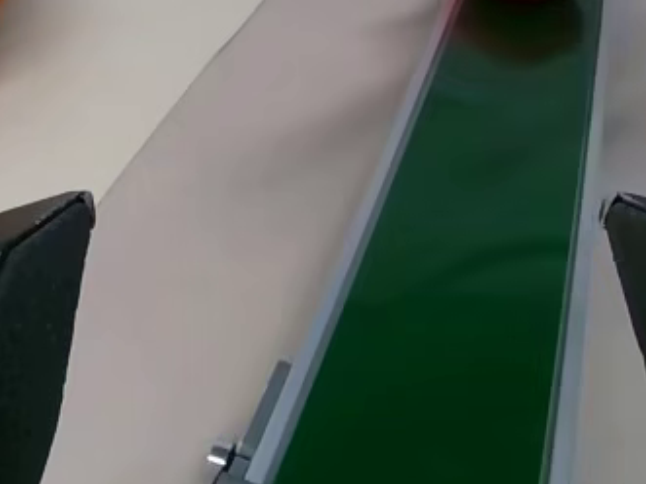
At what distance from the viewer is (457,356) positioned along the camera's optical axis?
26.3 centimetres

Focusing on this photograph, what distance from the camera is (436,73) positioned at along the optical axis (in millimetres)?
380

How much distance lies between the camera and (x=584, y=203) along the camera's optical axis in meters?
0.31

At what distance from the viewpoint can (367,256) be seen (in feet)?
0.95

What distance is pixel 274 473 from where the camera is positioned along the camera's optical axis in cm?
23.4

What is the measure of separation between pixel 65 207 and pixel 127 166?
31.4 cm

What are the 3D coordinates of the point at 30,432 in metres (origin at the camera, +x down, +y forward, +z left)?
(0.019, 0.078, 0.030)

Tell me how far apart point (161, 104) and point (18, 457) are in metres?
0.38

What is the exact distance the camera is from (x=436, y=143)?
1.111ft

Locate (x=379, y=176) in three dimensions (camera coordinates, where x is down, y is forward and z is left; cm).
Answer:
(-2.8, 32.2, -2.3)

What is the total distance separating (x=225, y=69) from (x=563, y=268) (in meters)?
0.25

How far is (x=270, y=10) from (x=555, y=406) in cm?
34.6

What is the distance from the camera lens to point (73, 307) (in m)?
0.09

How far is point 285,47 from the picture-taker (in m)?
0.48

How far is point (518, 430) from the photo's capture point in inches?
9.68

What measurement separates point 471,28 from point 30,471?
377 mm

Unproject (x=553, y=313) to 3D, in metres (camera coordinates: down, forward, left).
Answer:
(0.024, 0.276, -0.080)
